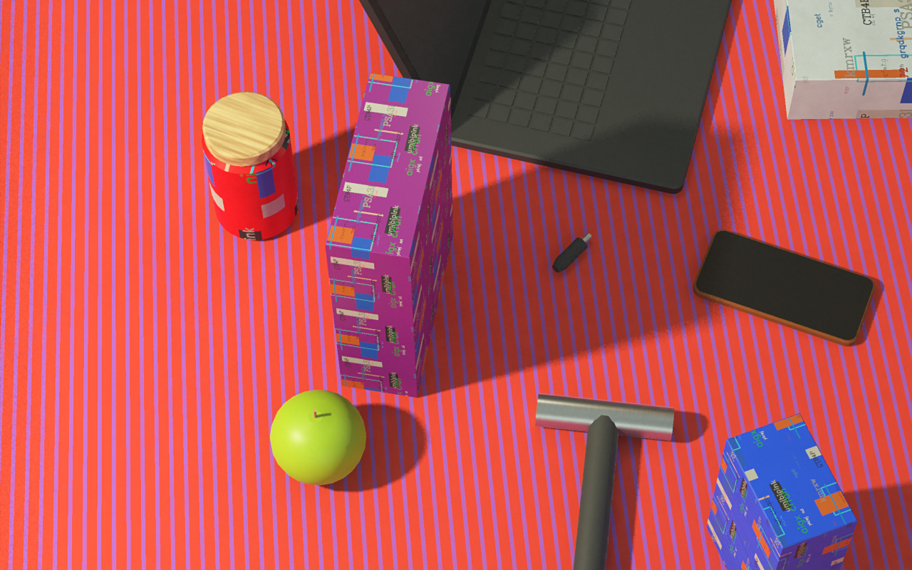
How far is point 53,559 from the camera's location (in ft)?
5.327

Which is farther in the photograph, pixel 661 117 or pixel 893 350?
pixel 661 117

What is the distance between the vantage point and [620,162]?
1.801m

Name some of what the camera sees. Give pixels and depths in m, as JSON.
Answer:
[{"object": "jar", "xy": [250, 165], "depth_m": 1.683}, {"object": "plug", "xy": [571, 253], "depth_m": 1.753}]

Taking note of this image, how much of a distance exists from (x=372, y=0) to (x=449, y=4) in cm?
14.3

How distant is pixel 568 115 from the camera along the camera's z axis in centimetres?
182.6

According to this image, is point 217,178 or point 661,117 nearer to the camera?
point 217,178

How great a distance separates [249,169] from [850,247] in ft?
1.697

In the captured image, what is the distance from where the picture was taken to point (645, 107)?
6.009 ft

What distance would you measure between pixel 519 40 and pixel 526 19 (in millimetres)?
25

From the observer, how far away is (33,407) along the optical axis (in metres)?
1.694

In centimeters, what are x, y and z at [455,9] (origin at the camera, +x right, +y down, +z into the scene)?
(0.0, -24.4, 182.7)

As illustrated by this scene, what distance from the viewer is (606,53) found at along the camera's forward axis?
73.32 inches

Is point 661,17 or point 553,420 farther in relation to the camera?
point 661,17

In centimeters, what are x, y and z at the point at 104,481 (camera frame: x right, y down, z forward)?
(-28.3, 15.8, 165.9)

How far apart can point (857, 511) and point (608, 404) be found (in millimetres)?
215

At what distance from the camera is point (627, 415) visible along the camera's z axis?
5.433 ft

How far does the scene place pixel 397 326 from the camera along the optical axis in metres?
1.600
